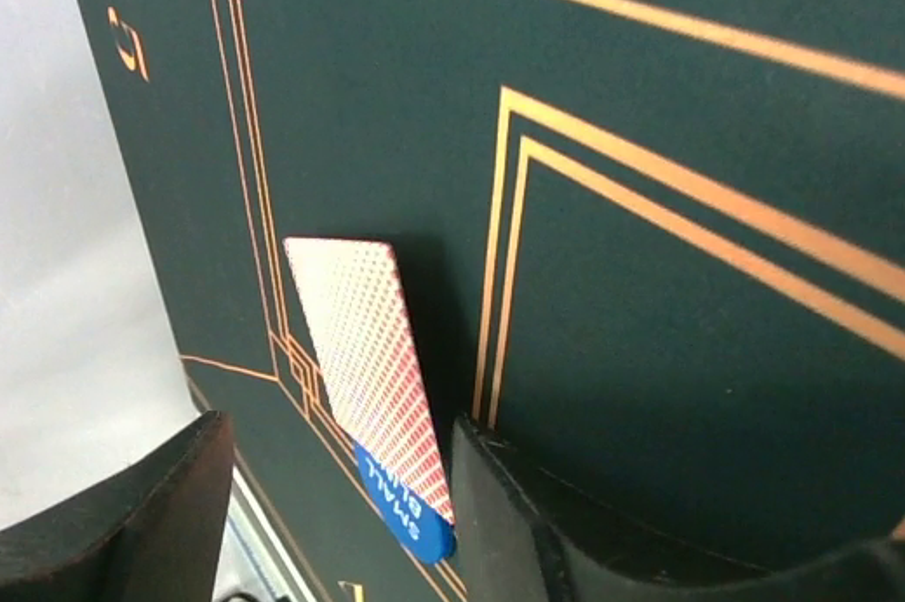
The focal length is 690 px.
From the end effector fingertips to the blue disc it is 64 millimetres.
